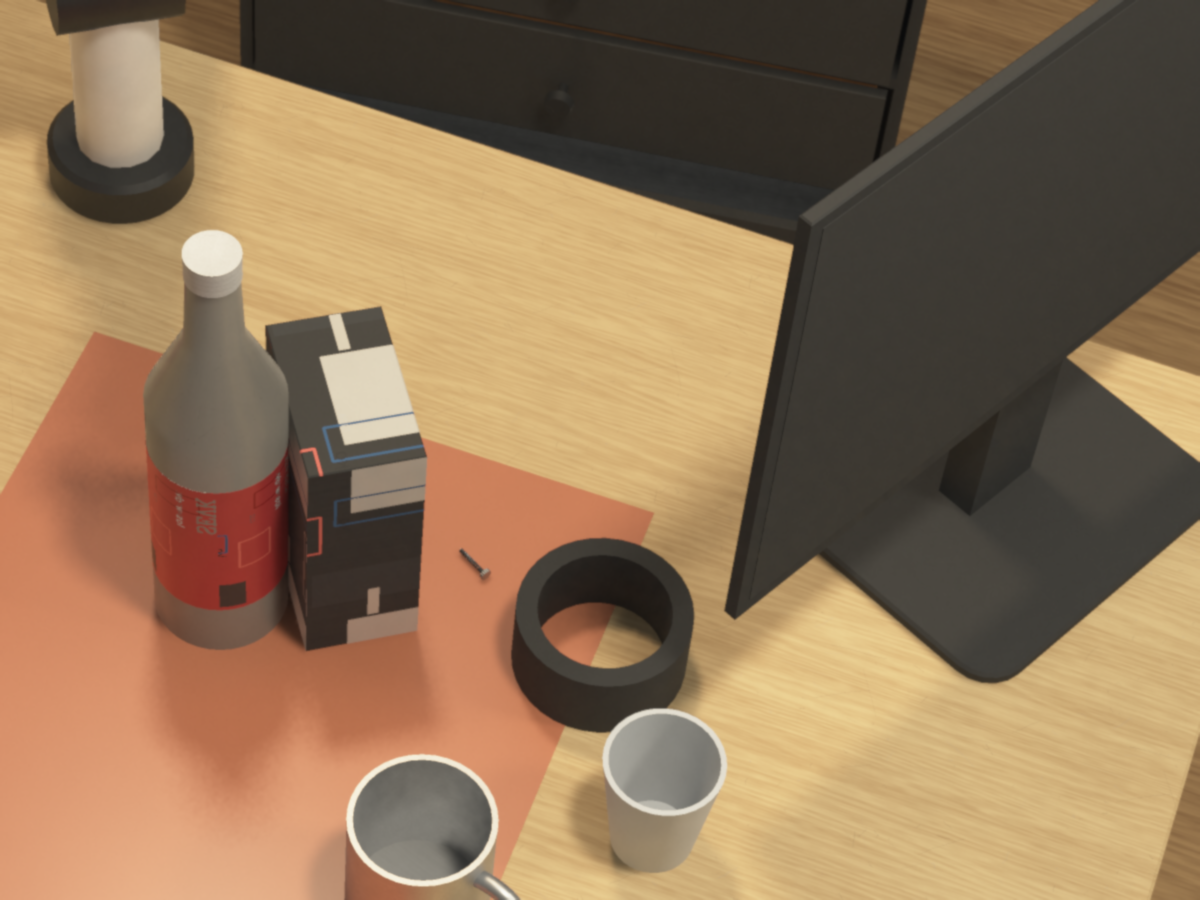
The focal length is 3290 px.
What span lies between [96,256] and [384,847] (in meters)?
0.454

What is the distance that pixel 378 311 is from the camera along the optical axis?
179.6 cm

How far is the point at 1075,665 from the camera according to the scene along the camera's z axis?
1.893 m

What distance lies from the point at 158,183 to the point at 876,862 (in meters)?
0.613

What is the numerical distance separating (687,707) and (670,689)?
0.023m

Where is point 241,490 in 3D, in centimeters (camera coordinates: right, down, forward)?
(-18.9, 2.1, 173.8)

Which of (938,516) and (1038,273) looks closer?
(1038,273)

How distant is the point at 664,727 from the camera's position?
1.768 metres

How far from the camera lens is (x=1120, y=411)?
1996 millimetres

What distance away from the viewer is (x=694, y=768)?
1.779 m

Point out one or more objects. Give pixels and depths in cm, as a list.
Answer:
- bolt [482, 571]: 189.2 cm
- bottle [217, 463]: 171.4 cm

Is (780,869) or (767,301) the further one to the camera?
(767,301)

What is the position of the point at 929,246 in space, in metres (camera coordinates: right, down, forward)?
(0.160, -0.099, 1.593)

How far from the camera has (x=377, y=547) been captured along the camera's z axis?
5.887 feet

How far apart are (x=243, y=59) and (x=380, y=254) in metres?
1.097

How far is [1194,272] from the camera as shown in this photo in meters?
3.242

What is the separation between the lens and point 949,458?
6.305ft

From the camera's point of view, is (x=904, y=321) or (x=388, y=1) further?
(x=388, y=1)
